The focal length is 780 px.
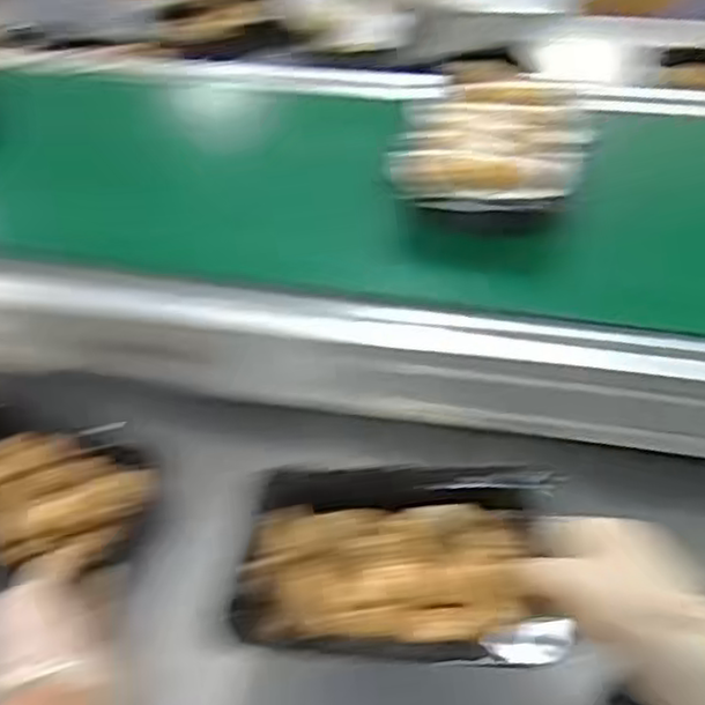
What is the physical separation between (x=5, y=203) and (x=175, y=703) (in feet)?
1.781

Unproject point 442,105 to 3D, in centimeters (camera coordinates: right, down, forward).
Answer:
(7.0, -19.4, 62.6)

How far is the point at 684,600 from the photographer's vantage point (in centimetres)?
35.4

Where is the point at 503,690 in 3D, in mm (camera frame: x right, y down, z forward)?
(94, 212, 483)

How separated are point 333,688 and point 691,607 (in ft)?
0.759

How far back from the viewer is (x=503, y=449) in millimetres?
676

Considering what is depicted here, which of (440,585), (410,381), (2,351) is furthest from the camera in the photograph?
(410,381)

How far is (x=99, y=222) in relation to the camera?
863 millimetres

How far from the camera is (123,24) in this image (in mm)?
1012

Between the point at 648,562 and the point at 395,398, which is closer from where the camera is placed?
the point at 648,562

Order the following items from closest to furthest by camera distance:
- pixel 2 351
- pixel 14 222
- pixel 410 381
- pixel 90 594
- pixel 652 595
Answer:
1. pixel 652 595
2. pixel 90 594
3. pixel 2 351
4. pixel 410 381
5. pixel 14 222

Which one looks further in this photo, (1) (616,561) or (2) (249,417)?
(2) (249,417)

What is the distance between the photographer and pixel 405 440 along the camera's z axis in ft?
2.251

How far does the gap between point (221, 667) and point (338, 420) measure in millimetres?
265

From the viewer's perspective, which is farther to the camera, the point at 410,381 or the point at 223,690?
the point at 410,381

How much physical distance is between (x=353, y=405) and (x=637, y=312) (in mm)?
423

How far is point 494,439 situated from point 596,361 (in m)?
0.124

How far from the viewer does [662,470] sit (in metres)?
0.635

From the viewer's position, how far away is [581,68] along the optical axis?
921 mm

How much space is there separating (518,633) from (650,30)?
82.5cm

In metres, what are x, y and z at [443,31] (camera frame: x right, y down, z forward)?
(0.112, -0.397, 0.988)

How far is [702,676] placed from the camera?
0.337 m

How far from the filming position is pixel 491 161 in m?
0.546
